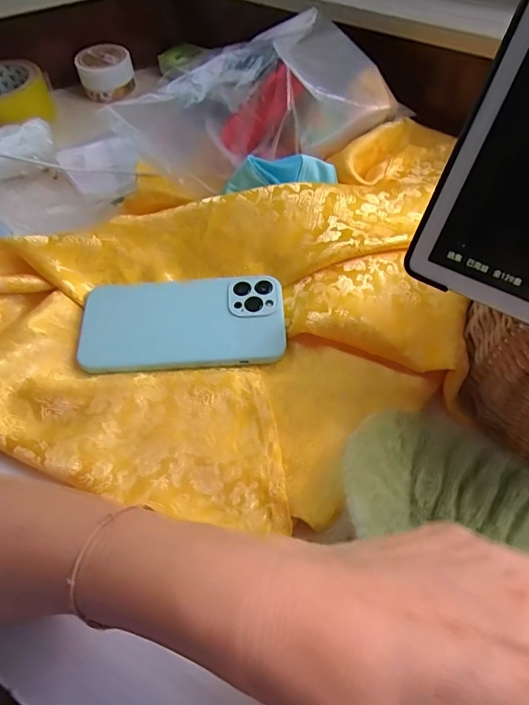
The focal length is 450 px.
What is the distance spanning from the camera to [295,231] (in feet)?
1.286

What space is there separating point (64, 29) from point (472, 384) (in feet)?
2.060

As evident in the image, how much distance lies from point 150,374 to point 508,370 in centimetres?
24.8

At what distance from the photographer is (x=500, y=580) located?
137 mm

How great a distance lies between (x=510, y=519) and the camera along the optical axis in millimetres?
280

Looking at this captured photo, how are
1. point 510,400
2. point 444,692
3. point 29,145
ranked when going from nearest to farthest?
point 444,692, point 510,400, point 29,145

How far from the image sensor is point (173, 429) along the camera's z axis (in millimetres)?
318

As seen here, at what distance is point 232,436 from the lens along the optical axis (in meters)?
0.318

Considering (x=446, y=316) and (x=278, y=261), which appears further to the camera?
(x=278, y=261)

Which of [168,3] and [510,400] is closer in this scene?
[510,400]

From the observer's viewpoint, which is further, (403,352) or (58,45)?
(58,45)

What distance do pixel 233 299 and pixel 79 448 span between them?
0.530 feet

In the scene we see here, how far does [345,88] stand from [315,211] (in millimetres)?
145

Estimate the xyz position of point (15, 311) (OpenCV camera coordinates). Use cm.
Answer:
(-21.3, -3.5, 38.8)

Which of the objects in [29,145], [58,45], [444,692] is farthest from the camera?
[58,45]

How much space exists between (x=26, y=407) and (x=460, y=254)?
0.305m

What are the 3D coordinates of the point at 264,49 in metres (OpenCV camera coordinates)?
(0.000, -0.261, 0.389)

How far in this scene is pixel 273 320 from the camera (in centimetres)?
36.5

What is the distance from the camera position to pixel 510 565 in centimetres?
14.4

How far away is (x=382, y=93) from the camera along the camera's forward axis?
0.442m

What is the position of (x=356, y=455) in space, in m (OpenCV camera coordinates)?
(0.050, 0.055, 0.243)

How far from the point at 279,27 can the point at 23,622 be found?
0.527 metres

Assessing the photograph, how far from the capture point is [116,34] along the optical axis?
60.4 cm
